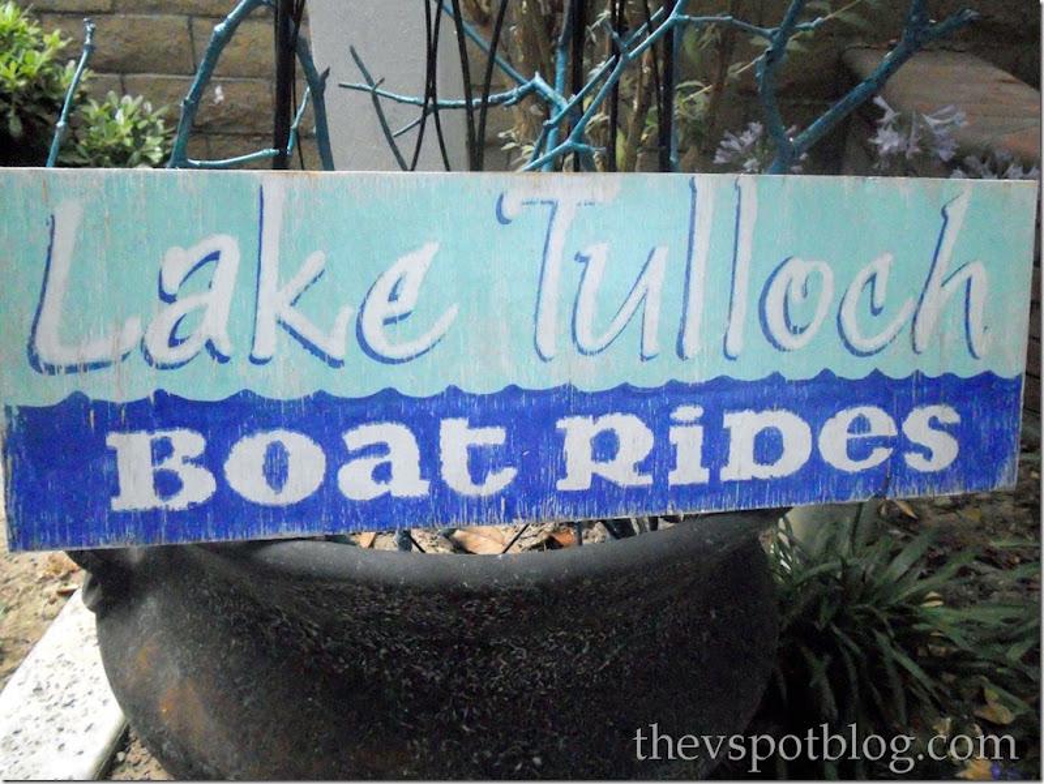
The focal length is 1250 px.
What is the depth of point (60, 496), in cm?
71.9
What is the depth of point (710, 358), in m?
0.76
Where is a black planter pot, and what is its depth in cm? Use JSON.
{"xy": [437, 652], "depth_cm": 74.7}
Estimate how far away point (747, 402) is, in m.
0.77
